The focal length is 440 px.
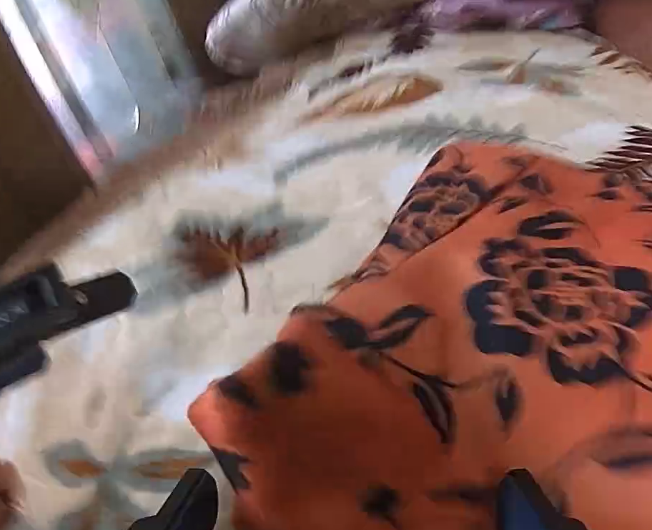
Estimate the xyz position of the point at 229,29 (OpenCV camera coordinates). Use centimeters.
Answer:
(-16.6, -40.7, 66.2)

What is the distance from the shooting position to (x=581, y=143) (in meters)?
0.313

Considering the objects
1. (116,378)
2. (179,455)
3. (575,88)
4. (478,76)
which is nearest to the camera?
(179,455)

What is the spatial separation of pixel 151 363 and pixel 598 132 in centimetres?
38.9

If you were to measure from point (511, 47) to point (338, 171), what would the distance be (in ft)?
1.082

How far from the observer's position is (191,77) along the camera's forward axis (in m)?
0.968

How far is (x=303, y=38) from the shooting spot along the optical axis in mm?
645

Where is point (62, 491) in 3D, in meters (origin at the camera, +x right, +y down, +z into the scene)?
(-0.159, 0.123, 0.199)

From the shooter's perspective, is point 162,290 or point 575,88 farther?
point 575,88

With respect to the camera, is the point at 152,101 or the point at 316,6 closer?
the point at 316,6

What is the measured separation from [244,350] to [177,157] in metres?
0.371

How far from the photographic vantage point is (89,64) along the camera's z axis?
2.536 feet

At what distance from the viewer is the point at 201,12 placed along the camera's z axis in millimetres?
930

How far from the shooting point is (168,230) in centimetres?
36.6

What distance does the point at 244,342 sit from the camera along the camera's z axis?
0.774ft

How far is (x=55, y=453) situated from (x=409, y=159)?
1.094 ft

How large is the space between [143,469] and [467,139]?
336mm

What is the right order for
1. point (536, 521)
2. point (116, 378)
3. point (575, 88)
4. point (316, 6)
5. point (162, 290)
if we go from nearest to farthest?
point (536, 521)
point (116, 378)
point (162, 290)
point (575, 88)
point (316, 6)

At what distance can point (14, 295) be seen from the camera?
119 mm

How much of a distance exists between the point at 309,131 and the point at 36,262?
0.339m

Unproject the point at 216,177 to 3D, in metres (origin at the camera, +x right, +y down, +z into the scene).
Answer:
(-0.109, -0.091, 0.430)

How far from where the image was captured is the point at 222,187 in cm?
40.4

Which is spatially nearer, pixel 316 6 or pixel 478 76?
pixel 478 76
